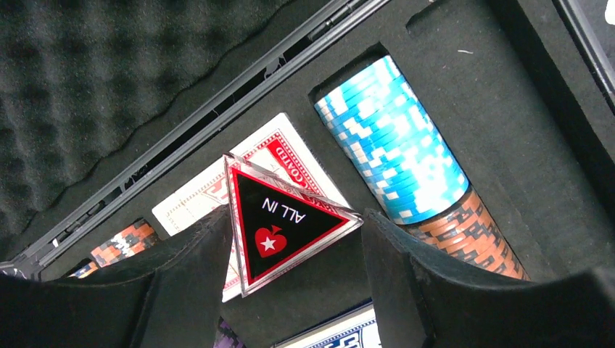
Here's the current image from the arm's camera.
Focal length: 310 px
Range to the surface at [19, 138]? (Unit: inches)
6.1 inches
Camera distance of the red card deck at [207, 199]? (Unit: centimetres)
15.9 centimetres
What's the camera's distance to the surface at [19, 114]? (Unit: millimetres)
148 millimetres
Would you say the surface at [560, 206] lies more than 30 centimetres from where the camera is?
No
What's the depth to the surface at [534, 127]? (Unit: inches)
6.1 inches
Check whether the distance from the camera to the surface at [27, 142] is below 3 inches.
No
